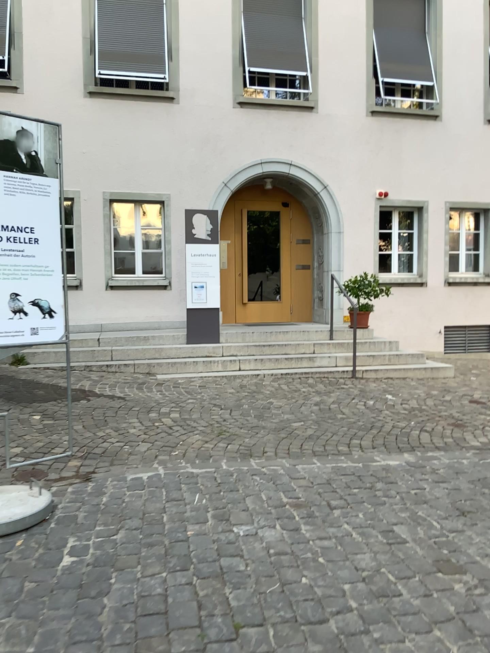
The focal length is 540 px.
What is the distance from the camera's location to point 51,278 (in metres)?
3.20

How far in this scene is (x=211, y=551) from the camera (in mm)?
2641

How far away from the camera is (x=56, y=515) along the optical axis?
3045 mm

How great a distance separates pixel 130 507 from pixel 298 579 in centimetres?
120

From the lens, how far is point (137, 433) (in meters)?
4.75

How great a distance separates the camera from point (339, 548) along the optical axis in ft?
8.85

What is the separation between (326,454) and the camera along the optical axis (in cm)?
444

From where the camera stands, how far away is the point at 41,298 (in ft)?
10.5

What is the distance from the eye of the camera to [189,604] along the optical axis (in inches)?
85.3

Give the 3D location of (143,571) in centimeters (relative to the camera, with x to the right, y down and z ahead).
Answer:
(-45, 113, 243)

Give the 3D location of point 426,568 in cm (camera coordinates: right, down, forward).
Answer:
(85, 116, 252)

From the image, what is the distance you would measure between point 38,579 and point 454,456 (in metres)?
3.30

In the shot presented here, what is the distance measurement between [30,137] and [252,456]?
2753 millimetres

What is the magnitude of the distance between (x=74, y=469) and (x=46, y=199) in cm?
187

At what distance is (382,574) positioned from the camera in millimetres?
2459

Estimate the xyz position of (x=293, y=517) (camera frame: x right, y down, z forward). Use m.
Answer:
(0.28, 1.13, 3.09)
